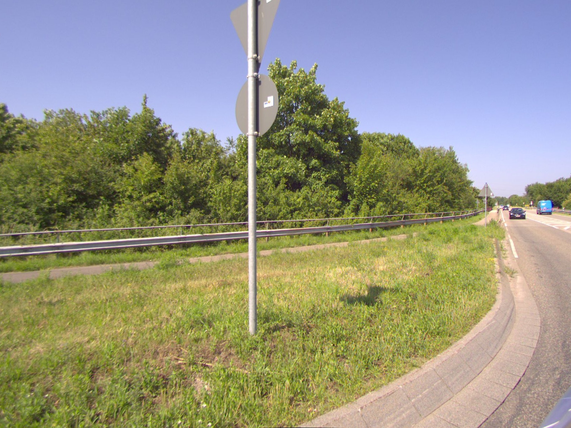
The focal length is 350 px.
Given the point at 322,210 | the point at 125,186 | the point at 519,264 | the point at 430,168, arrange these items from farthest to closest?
1. the point at 430,168
2. the point at 322,210
3. the point at 125,186
4. the point at 519,264

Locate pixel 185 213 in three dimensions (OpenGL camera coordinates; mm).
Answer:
(-4463, 32, -16115)

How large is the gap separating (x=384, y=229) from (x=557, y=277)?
14.4m

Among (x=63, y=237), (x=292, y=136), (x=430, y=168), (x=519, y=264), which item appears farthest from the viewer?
(x=430, y=168)

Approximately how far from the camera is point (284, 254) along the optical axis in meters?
12.0

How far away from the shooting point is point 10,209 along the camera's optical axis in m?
13.1

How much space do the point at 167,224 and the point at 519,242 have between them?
1479 cm

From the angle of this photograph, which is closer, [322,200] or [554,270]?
[554,270]

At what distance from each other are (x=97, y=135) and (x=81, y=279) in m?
13.1

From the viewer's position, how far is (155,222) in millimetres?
14597

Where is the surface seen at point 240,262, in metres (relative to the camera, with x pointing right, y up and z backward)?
(-1.31, -1.37, -10.54)

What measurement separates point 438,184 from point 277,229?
1044 inches

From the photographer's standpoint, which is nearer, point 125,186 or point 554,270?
point 554,270

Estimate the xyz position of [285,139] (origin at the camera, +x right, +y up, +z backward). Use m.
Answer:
(0.04, 4.73, -23.48)

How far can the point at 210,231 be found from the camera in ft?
50.7

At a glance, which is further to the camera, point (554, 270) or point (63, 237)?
point (63, 237)

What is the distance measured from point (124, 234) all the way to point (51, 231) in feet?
9.09

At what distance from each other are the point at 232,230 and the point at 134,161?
7.01 metres

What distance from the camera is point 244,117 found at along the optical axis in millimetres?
3635

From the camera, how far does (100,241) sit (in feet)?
40.5

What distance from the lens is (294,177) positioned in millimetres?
22340

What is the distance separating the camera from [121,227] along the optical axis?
551 inches

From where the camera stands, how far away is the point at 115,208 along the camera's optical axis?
16.1 meters
